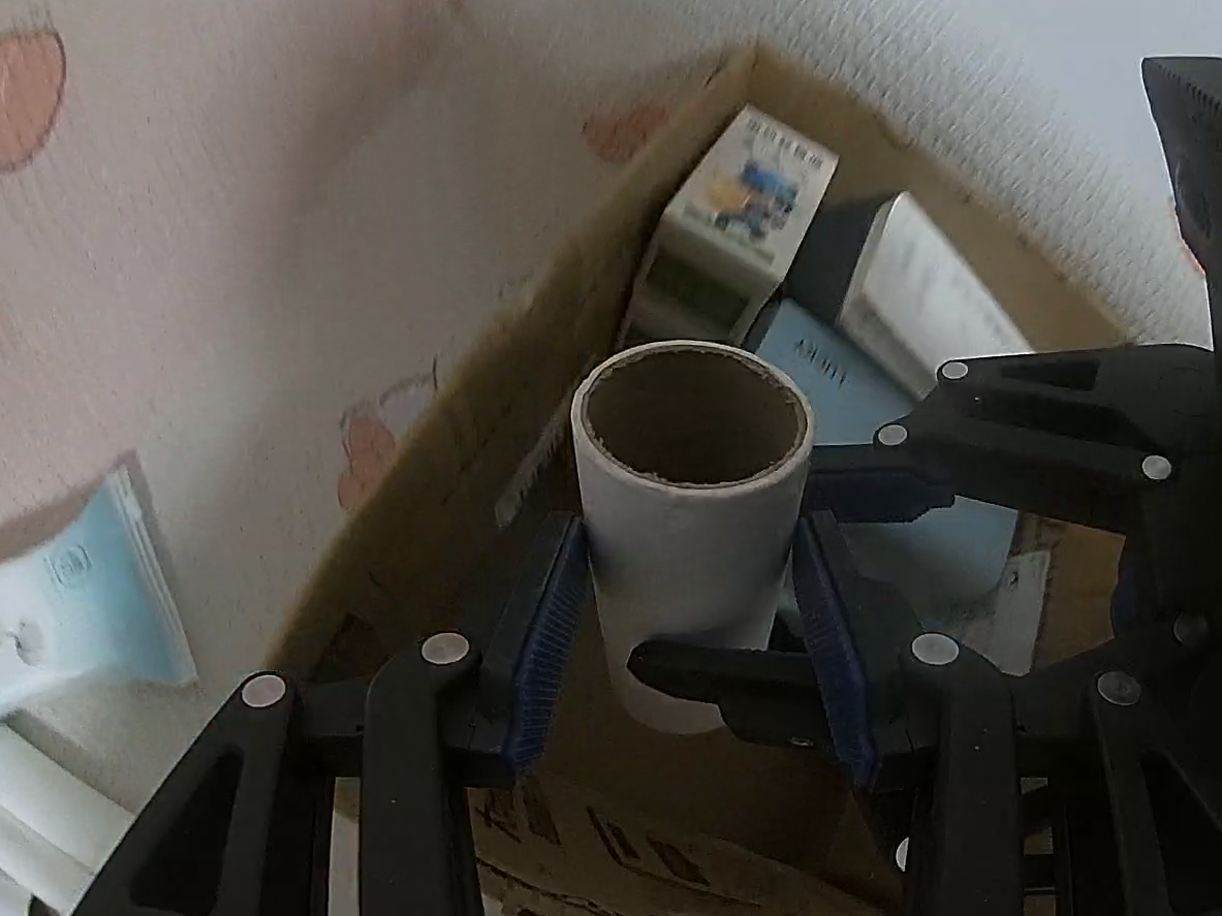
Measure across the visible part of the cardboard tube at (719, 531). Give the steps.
Actual size ≈ 3.9 cm
Edges: (591, 548), (795, 522)
Size in pixels = sqrt((795 - 591)^2 + (548 - 522)^2) = 206 px
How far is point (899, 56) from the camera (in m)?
0.24
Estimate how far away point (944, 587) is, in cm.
24.5
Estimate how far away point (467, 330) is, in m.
0.34
